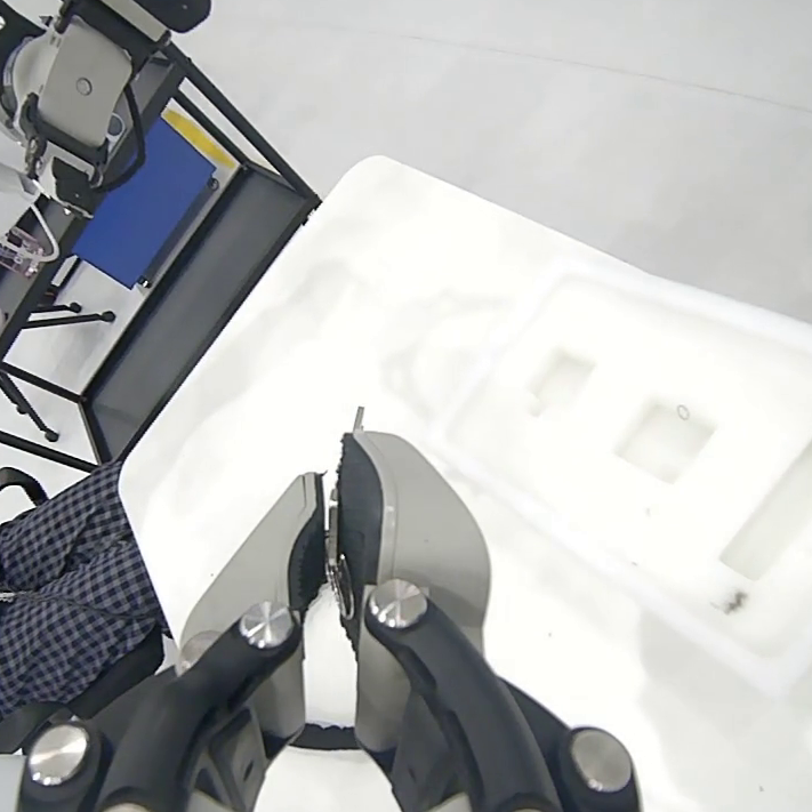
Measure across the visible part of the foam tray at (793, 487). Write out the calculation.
Real span ≈ 20.4 cm
Opposite edges: (605, 573), (790, 319)
Span in the image = sqrt((790 - 605)^2 + (573 - 319)^2) = 314 px
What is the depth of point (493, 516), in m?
0.459
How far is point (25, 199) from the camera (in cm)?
43.8
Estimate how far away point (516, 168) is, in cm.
136.1
